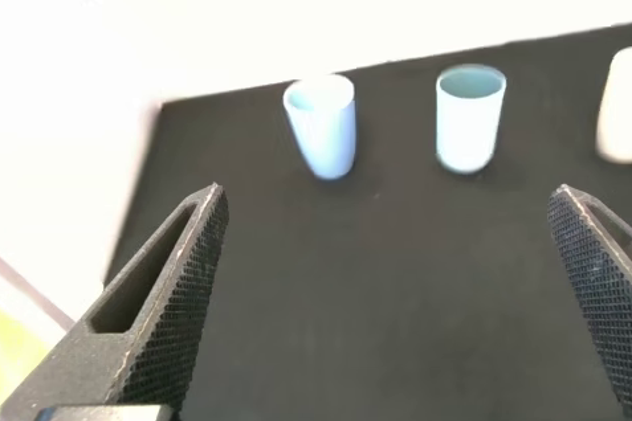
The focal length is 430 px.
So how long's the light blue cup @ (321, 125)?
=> Approx. 0.119 meters
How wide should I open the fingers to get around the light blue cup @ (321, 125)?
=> Approx. 0.070 meters
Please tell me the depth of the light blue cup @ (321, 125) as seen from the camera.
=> Approx. 0.450 meters
